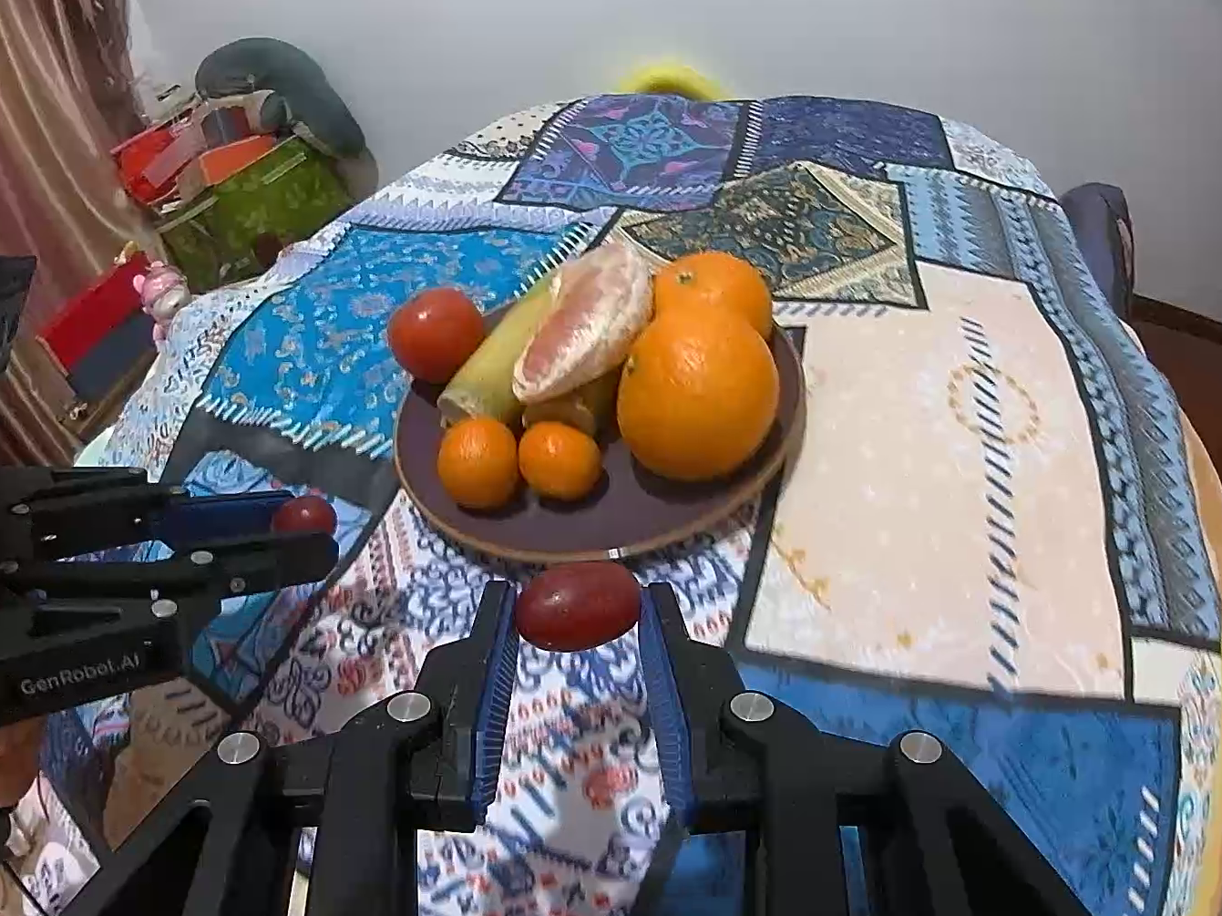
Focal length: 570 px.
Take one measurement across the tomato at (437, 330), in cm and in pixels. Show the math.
Physical size ≈ 4.8 cm
Endpoints: (402, 366), (469, 299)
Size in the image = √((469 − 402)² + (366 − 299)²) = 95 px
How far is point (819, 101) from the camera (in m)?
0.472
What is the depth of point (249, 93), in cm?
112.5
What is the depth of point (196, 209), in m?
1.160
